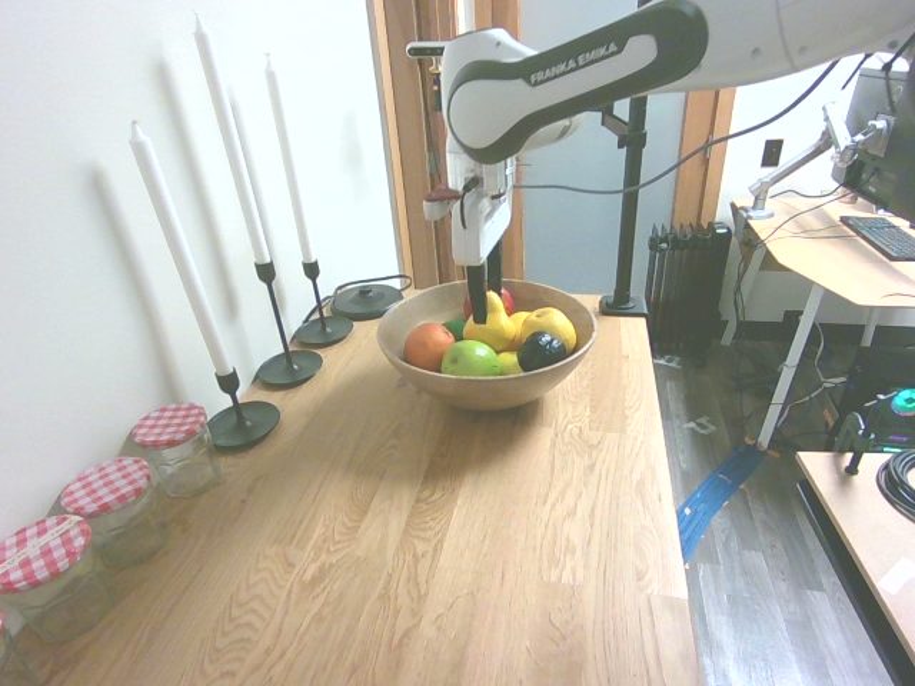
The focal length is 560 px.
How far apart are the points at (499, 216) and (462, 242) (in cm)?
11.7
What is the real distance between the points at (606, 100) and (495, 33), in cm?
20.6
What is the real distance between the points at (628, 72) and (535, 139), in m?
0.124
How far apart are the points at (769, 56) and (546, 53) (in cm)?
18.0
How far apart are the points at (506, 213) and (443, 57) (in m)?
0.227
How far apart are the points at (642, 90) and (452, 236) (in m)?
0.266
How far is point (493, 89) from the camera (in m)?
0.531
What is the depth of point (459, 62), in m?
0.635
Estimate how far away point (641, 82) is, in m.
0.471
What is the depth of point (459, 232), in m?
0.667
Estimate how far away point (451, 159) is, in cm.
69.6
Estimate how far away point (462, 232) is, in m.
0.666
